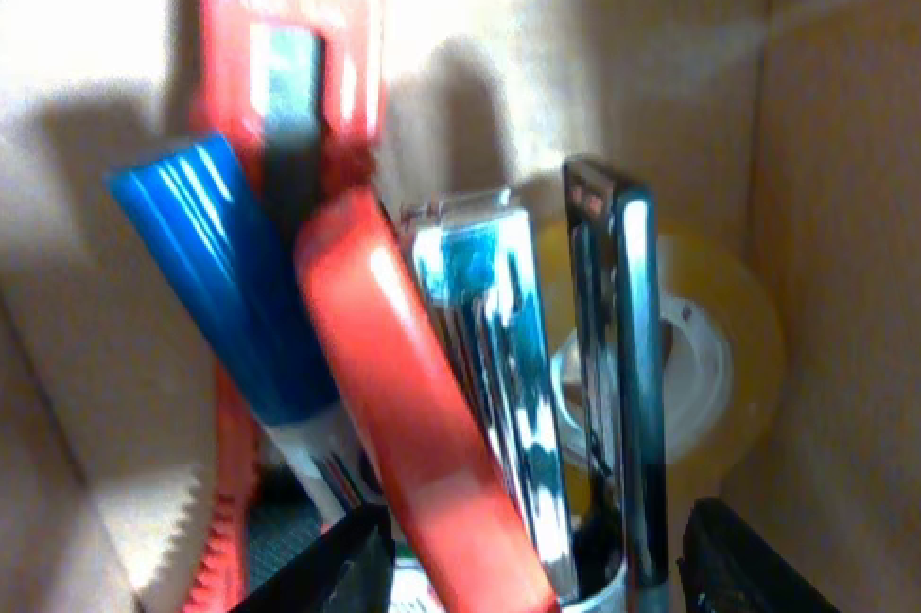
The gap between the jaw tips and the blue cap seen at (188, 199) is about 6.6cm.
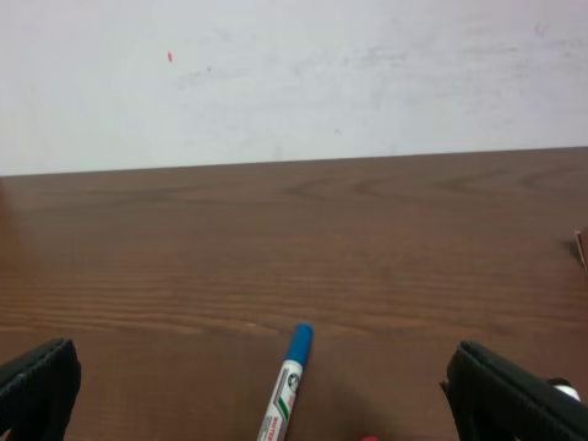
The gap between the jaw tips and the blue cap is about 21.8cm.
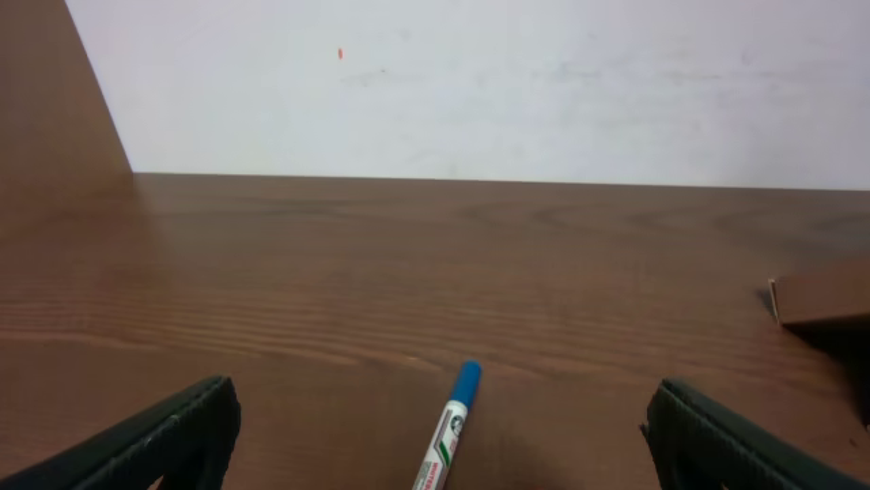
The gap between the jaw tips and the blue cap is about 21.7cm.
